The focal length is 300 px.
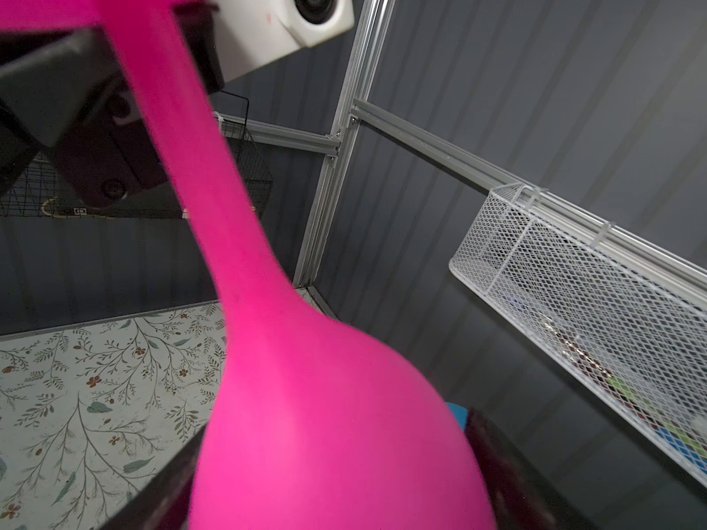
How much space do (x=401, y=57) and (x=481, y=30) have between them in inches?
6.66

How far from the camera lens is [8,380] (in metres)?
0.445

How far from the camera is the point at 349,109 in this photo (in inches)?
26.56

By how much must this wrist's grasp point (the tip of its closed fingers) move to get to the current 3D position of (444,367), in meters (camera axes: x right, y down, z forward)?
(0.172, 0.132, 0.470)

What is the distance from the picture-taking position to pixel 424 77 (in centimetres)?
55.0

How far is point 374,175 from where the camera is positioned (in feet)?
2.189

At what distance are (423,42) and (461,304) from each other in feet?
1.497

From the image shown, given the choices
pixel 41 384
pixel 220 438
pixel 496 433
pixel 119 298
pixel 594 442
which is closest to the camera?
pixel 220 438

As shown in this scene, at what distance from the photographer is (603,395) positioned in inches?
10.89

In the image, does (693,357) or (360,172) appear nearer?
(693,357)

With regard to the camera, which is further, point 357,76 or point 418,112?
point 357,76

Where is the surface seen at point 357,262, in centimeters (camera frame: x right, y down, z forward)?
(0.9, -0.7, 73.5)

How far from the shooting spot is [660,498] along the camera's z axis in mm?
350

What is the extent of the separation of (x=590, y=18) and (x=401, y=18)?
0.340 m

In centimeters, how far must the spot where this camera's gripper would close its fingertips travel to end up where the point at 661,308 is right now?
36.4

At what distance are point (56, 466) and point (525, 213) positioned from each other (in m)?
0.644

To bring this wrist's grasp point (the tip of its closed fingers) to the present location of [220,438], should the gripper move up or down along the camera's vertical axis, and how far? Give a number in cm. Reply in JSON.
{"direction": "up", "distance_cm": 2.0}

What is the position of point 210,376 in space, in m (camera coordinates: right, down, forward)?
(-0.265, 0.192, 0.553)

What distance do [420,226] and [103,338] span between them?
0.618 meters

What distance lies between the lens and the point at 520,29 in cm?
42.2

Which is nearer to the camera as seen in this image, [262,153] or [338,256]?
[262,153]

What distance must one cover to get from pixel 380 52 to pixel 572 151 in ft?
1.438

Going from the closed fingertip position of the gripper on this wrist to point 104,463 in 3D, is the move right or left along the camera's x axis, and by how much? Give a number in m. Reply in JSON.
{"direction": "left", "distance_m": 0.338}

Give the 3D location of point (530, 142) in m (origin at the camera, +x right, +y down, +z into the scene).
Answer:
(0.254, -0.165, 0.424)

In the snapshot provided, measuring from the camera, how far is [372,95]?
658 mm

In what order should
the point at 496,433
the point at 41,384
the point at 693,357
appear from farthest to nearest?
the point at 41,384 > the point at 693,357 > the point at 496,433

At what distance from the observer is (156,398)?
0.493 meters
